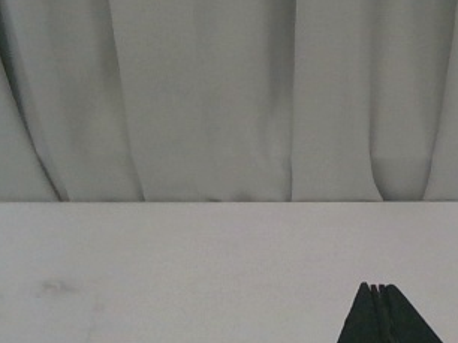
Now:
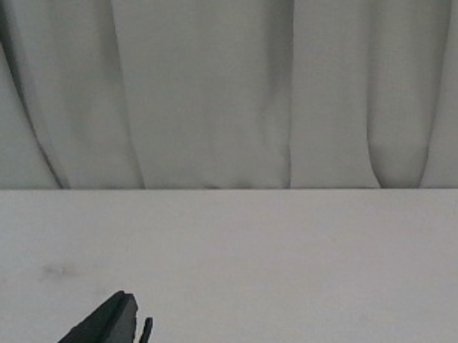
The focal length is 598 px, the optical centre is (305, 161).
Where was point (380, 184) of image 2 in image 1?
[383, 198]
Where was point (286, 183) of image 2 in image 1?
[287, 196]
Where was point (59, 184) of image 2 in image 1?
[58, 197]
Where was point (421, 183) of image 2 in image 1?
[424, 196]
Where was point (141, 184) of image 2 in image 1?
[141, 197]
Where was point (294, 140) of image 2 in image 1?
[295, 152]
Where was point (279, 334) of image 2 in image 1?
out of view
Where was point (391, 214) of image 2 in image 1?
[393, 228]
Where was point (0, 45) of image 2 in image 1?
out of view
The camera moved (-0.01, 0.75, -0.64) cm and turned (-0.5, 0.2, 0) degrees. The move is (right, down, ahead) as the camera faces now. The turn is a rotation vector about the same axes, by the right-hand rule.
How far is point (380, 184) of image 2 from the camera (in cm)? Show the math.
Match in image 1: (383, 198)
Lens distortion: small
Corrected for the turn = (383, 198) rotated by (0.5, -0.2, 0) degrees = (381, 193)
Disparity in y = 193 − 184 = 9 px, too small to triangulate
Depth by eye ≈ 59.2 cm
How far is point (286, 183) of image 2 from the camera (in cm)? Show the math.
Match in image 1: (287, 196)
Lens distortion: small
Corrected for the turn = (287, 196) rotated by (0.5, -0.2, 0) degrees = (285, 191)
Disparity in y = 191 − 183 = 8 px, too small to triangulate
Depth by eye ≈ 59.1 cm
